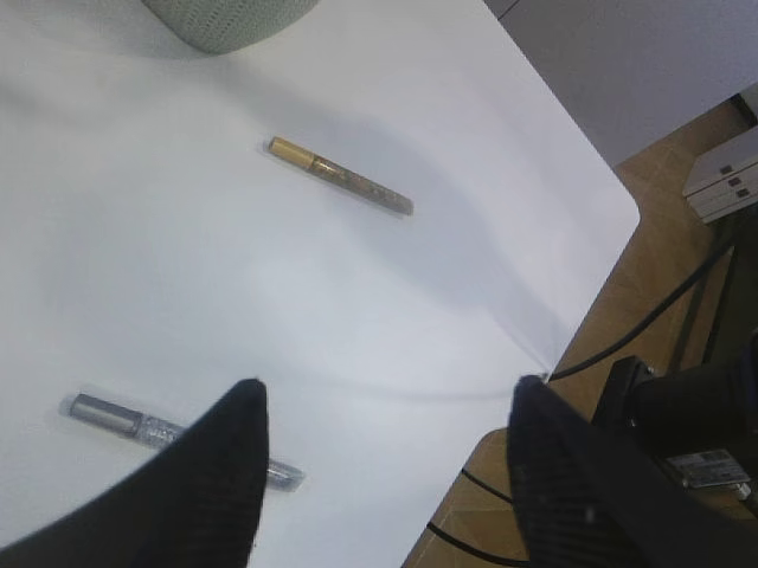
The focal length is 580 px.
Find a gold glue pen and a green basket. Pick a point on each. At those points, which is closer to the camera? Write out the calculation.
Gold glue pen: at (340, 176), depth: about 44.1 cm
Green basket: at (226, 18), depth: about 38.9 cm
Compare the depths: 38.9 < 44.1
Closer: green basket
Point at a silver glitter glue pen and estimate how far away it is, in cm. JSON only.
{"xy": [132, 421], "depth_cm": 29.3}
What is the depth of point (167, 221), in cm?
35.8
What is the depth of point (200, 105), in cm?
40.7
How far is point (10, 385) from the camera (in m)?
0.279
